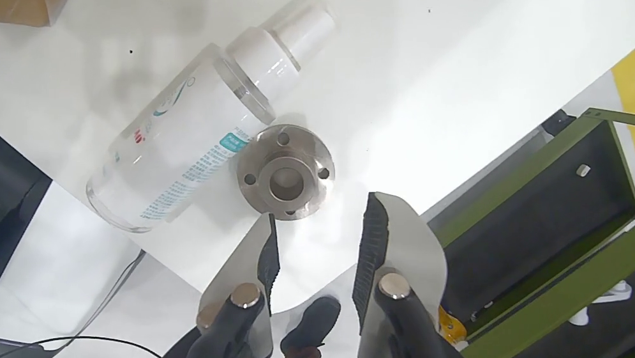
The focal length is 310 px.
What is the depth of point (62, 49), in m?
0.147
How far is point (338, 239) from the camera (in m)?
0.206
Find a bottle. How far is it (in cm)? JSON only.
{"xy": [214, 106], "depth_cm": 13.0}
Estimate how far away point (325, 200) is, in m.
0.187
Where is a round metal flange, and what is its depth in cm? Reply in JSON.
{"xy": [285, 172], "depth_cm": 17.3}
